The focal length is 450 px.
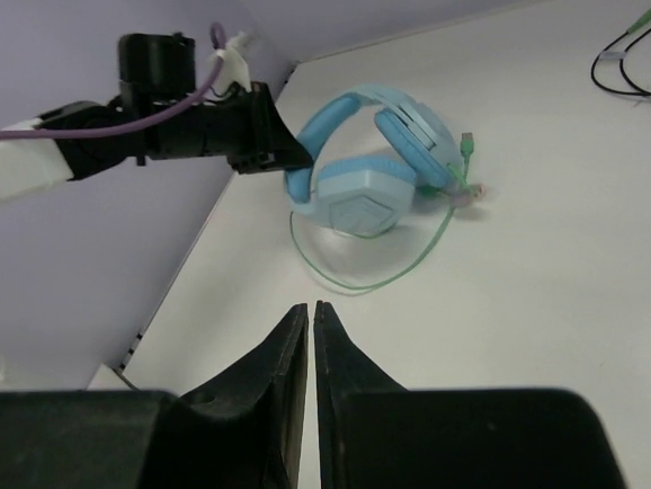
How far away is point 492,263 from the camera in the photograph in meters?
0.439

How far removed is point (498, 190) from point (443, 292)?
127 millimetres

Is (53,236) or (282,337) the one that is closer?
(282,337)

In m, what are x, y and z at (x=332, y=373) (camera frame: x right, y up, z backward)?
(0.001, -0.025, -0.084)

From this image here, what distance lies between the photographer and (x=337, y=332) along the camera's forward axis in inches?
4.37

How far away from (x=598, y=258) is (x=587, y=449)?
41.2 cm

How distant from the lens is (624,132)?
42.3 centimetres

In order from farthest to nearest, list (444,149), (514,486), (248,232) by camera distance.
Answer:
(248,232)
(444,149)
(514,486)

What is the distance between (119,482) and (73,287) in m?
0.852

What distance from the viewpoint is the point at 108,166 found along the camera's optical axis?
0.420 meters

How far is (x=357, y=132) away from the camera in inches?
27.18

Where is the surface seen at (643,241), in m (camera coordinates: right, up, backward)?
(0.264, 0.002, -0.364)

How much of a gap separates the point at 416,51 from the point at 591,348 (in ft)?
1.750

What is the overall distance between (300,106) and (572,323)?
63.5cm

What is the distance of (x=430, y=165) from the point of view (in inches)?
17.94

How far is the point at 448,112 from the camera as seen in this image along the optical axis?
0.588m

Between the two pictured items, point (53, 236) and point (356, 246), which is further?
point (53, 236)

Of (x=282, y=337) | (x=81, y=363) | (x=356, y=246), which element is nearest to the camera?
(x=282, y=337)

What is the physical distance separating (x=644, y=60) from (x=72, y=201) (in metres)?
0.816

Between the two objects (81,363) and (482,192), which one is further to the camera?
(81,363)

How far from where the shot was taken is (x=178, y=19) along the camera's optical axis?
32.42 inches

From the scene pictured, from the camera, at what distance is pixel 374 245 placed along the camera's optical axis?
55.0 cm

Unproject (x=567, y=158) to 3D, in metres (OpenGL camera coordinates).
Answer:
(0.244, 0.087, -0.447)
